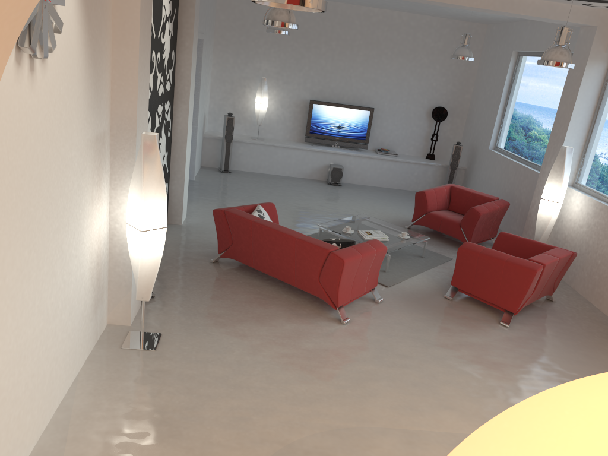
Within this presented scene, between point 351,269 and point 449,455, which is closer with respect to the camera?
point 449,455

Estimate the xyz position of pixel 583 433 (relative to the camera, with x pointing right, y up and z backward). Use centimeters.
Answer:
(77, -56, -144)

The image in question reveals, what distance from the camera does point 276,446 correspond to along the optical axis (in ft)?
11.5

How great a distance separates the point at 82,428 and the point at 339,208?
6.36m

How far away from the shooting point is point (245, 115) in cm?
1111

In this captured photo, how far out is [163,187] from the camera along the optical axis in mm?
4042

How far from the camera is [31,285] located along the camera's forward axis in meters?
2.94

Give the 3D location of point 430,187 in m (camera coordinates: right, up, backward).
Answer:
(2.69, 0.87, -11.23)

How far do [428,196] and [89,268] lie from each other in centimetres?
566

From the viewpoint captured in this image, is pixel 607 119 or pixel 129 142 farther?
pixel 607 119

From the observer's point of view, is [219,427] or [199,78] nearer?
[219,427]

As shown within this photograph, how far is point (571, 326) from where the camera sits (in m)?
5.91

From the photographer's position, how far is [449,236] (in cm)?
849

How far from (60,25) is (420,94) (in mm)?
9349

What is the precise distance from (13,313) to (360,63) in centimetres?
940

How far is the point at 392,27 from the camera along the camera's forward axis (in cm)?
1070

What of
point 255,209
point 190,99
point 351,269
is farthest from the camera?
point 190,99

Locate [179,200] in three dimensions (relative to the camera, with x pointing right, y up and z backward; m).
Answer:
(-1.71, 0.38, -7.22)

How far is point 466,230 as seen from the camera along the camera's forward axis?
778 cm

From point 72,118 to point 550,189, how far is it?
6035 millimetres

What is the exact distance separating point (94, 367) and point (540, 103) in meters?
7.80

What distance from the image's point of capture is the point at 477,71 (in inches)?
435

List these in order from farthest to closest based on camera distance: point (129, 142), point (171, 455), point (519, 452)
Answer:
1. point (129, 142)
2. point (171, 455)
3. point (519, 452)
